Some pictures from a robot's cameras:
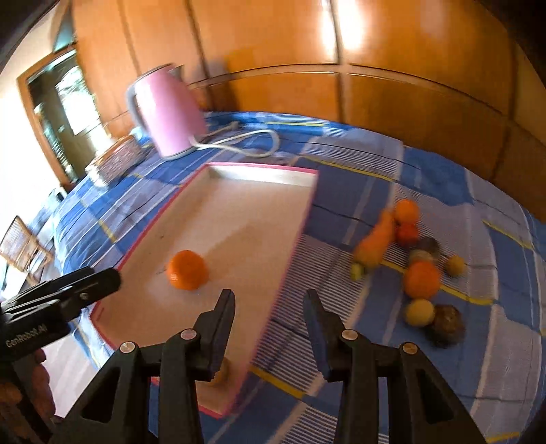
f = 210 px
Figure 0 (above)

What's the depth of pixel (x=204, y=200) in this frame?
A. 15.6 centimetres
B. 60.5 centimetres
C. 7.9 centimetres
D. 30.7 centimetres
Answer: D.
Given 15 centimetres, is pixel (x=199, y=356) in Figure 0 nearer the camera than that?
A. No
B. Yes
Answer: B.
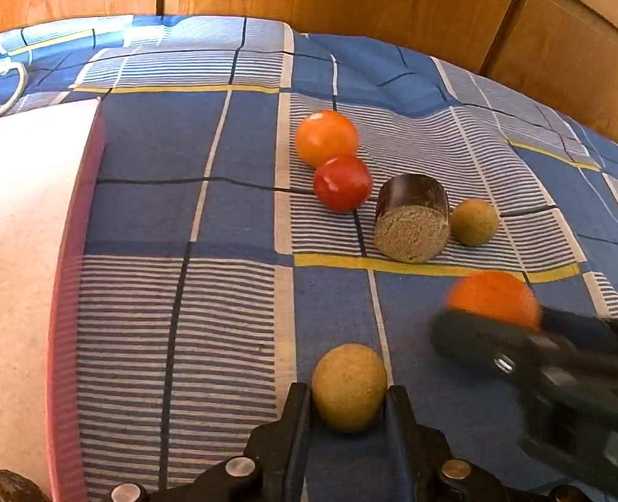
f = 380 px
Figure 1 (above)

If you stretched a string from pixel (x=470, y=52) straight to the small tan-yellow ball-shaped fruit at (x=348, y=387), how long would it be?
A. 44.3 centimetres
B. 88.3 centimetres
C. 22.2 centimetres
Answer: A.
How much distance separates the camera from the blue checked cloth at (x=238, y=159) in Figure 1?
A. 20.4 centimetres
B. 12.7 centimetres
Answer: A.
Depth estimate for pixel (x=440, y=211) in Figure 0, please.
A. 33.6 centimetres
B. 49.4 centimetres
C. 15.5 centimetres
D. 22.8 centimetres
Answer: D.
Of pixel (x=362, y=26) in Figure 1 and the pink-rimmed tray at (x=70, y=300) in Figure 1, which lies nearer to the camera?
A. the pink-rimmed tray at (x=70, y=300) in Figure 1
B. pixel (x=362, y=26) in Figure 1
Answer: A.
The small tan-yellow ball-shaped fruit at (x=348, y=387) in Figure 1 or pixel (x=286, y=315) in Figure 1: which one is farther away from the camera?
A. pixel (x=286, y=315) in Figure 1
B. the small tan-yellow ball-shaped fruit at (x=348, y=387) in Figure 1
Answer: A.
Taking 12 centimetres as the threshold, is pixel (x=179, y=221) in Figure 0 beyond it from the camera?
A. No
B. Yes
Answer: B.
